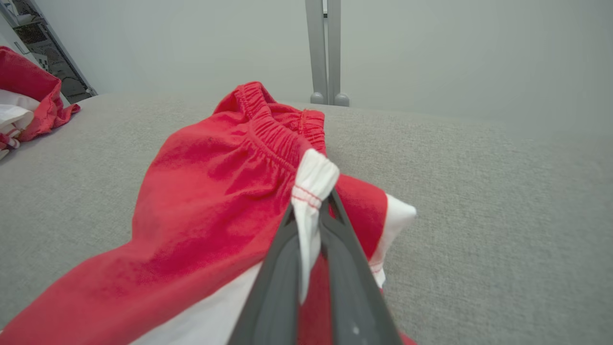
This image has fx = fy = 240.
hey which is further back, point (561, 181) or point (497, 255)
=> Between point (561, 181) and point (497, 255), the object deeper in the scene is point (561, 181).
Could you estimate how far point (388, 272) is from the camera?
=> The distance between the lens and point (388, 272) is 15.0 cm.
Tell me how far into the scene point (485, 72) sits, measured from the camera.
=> The range from the camera to point (485, 72) is 49.1 cm.
